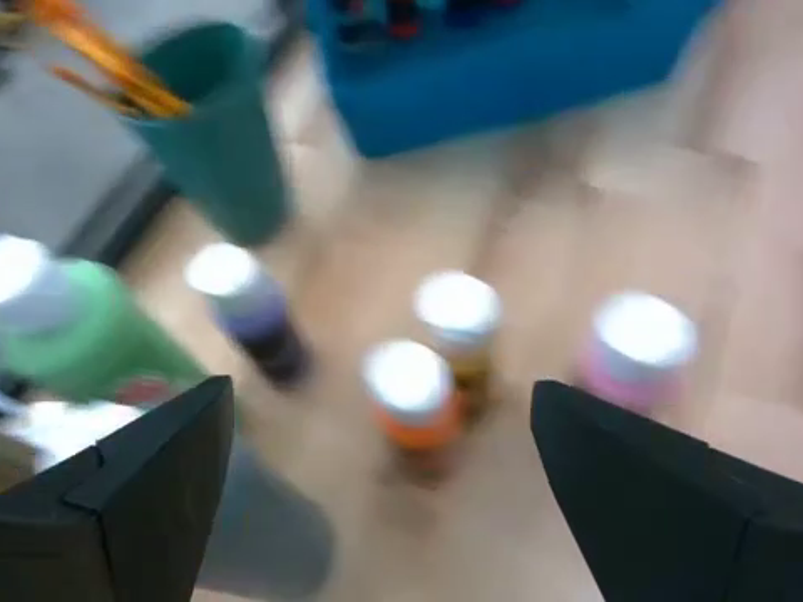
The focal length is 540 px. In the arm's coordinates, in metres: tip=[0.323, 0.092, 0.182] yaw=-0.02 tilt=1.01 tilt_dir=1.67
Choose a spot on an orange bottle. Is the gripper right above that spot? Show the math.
Orange bottle: pixel (405, 370)
Where the gripper would land: (430, 574)
Error right in the image: about 0.002 m
Error up in the image: about 0.049 m
Image right, in the arm's axes = (cos(yaw), sin(yaw)) = (cos(-0.02), sin(-0.02)) = (1.000, -0.020)
Image up, in the arm's axes = (-sin(yaw), cos(yaw)) = (0.020, 1.000)
Move = error right * image right + error up * image up = 0.002 * (1.000, -0.020) + 0.049 * (0.020, 1.000) = (0.003, 0.049) m
Goal = tip + move = (0.323, 0.092) + (0.003, 0.049) = (0.326, 0.141) m
Distance to move = sqrt(0.003^2 + 0.049^2) = 0.049 m
Lined up (within 0.02 m)? 0.049 >= 0.02, so no
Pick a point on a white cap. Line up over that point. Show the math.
White cap: pixel (7, 278)
Where the gripper would land: (430, 574)
Error right in the image: about -0.119 m
Error up in the image: about 0.061 m
Image right, in the arm's axes = (cos(yaw), sin(yaw)) = (cos(-0.02), sin(-0.02)) = (1.000, -0.020)
Image up, in the arm's axes = (-sin(yaw), cos(yaw)) = (0.020, 1.000)
Move = error right * image right + error up * image up = -0.119 * (1.000, -0.020) + 0.061 * (0.020, 1.000) = (-0.118, 0.063) m
Goal = tip + move = (0.323, 0.092) + (-0.118, 0.063) = (0.205, 0.155) m
Distance to move = sqrt((-0.118)^2 + 0.063^2) = 0.134 m
Lined up before the move (within 0.02 m)? 0.134 >= 0.02, so no
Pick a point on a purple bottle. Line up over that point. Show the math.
Purple bottle: pixel (226, 276)
Where the gripper would land: (430, 574)
Error right in the image: about -0.072 m
Error up in the image: about 0.102 m
Image right, in the arm's axes = (cos(yaw), sin(yaw)) = (cos(-0.02), sin(-0.02)) = (1.000, -0.020)
Image up, in the arm's axes = (-sin(yaw), cos(yaw)) = (0.020, 1.000)
Move = error right * image right + error up * image up = -0.072 * (1.000, -0.020) + 0.102 * (0.020, 1.000) = (-0.070, 0.103) m
Goal = tip + move = (0.323, 0.092) + (-0.070, 0.103) = (0.253, 0.195) m
Distance to move = sqrt((-0.070)^2 + 0.103^2) = 0.125 m
Lined up before the move (within 0.02 m)? 0.125 >= 0.02, so no
